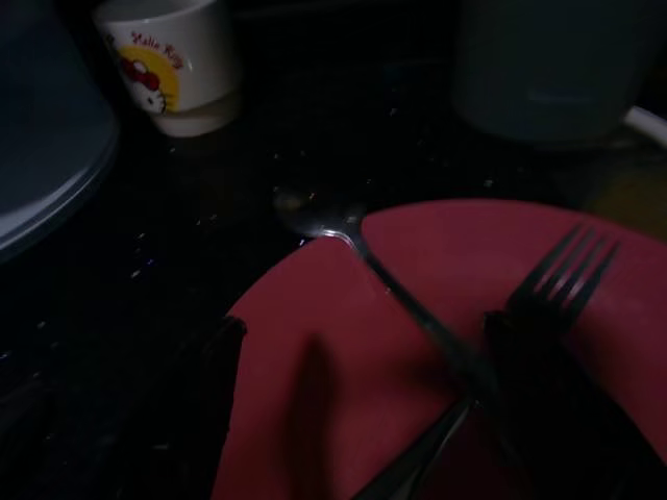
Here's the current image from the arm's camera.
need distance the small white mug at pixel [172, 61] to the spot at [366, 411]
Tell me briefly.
approx 230 mm
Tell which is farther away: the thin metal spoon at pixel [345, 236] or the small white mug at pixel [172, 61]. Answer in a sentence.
I'd go with the small white mug.
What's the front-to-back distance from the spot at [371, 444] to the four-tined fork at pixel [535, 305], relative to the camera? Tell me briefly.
Roughly 27 mm farther from the camera.
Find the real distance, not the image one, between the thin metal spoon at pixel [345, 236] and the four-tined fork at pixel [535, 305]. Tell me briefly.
Roughly 83 mm.
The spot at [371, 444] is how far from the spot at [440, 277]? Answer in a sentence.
I'd say 72 mm.
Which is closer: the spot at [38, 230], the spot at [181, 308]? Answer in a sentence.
It looks like the spot at [181, 308] is nearer.
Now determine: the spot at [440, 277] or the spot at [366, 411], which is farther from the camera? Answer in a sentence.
The spot at [440, 277] is further.
